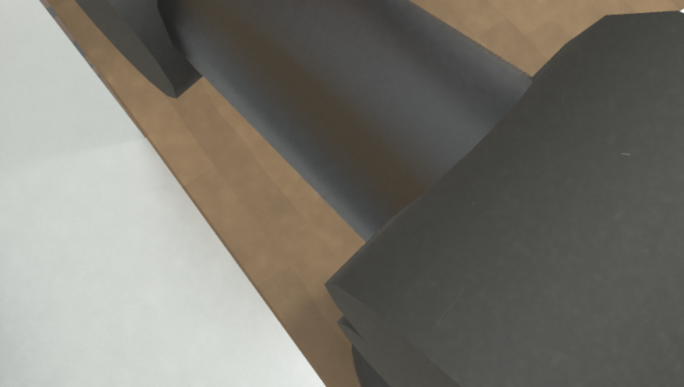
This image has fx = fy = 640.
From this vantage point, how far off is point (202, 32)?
approximately 0.258 m
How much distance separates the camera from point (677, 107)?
approximately 0.149 m
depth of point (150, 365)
approximately 1.029 m
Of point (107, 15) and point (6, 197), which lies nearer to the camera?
point (107, 15)
